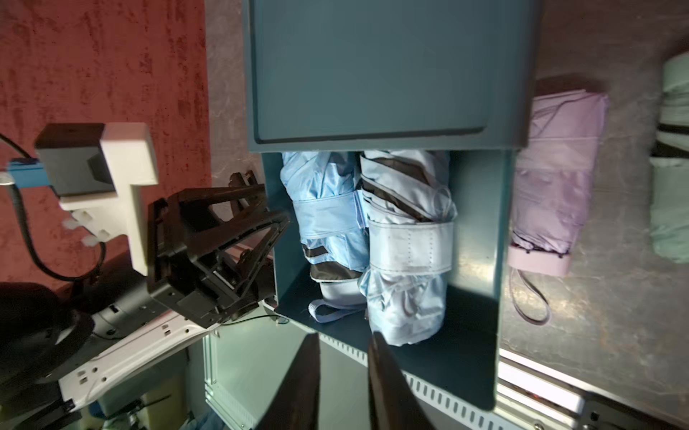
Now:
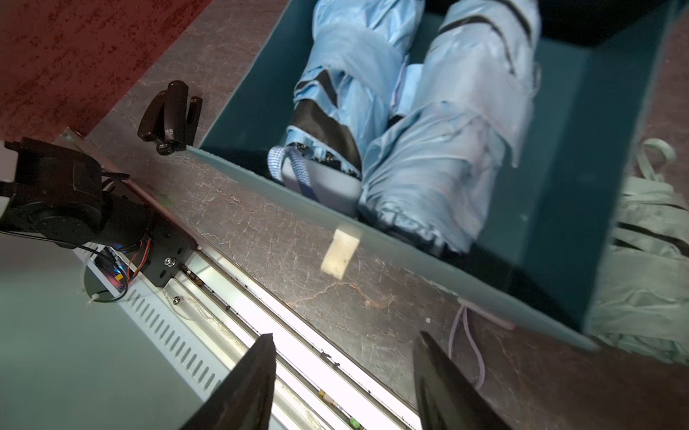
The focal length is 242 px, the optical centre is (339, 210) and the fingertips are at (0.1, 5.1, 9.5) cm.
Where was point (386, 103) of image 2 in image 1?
[355, 230]
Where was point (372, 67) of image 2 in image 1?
[334, 220]
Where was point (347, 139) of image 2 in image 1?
[344, 267]
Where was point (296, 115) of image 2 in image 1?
[311, 270]
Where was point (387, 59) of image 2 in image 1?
[340, 206]
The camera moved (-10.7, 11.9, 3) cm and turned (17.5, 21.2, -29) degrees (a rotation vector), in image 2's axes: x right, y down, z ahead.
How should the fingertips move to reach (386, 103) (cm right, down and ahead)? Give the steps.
In image 1: (355, 230)
Lens distortion: small
With the camera's turn undone = (355, 230) rotated by (-17.5, -21.2, 29) degrees = (230, 291)
Disparity in y = 291 - 103 = 188 px
Pixels from centre = 291 - 210 = 81 px
Depth = (focal length × move down - pixels from centre × move ahead) / disparity = (242 × 11.9 - 81 × 3) / 188 = (2879.8 - 243) / 188 = 2636.8 / 188 = 14.0 cm
Right of the camera ≈ 2.7 cm
Down from the camera ≈ -5.8 cm
From the fingertips = (right, down, depth) - fingertips = (2.7, -5.8, 14.0) - (0.1, 5.1, 9.5) = (2.6, -10.9, 4.5) cm
Between the fingers? no
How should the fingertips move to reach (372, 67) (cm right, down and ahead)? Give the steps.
In image 1: (334, 220)
Lens distortion: small
With the camera's turn undone = (334, 220) rotated by (-17.5, -21.2, 29) degrees = (214, 270)
Disparity in y = 270 - 67 = 203 px
Pixels from centre = 270 - 210 = 60 px
Depth = (focal length × move down - pixels from centre × move ahead) / disparity = (242 × 11.9 - 60 × 3) / 203 = (2879.8 - 180) / 203 = 2699.8 / 203 = 13.3 cm
Right of the camera ≈ 1.8 cm
Down from the camera ≈ -7.4 cm
From the fingertips = (right, down, depth) - fingertips = (1.8, -7.4, 13.3) - (0.1, 5.1, 9.5) = (1.7, -12.5, 3.8) cm
Between the fingers? no
